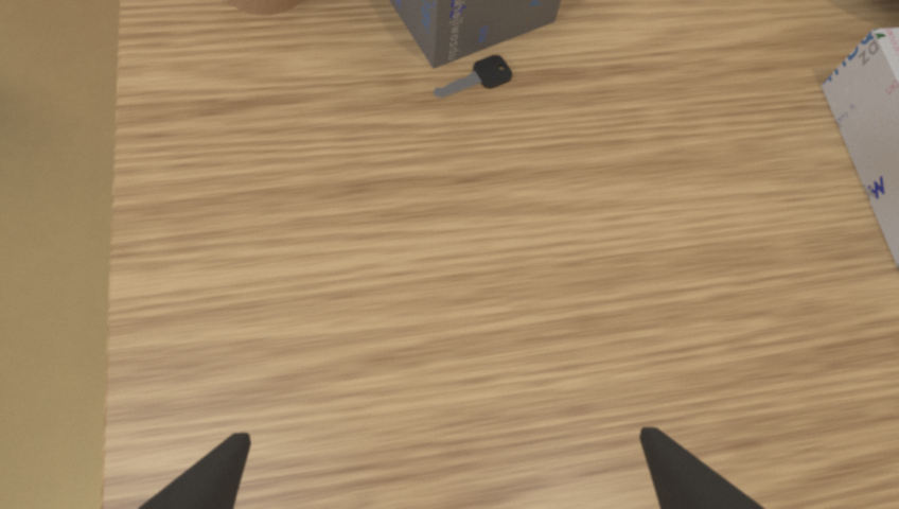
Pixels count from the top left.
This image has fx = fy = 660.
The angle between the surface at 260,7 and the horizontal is 85°.
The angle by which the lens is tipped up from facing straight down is 24°.
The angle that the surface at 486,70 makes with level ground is 0°.
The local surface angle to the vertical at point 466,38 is 0°.
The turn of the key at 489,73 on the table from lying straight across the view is 28°.
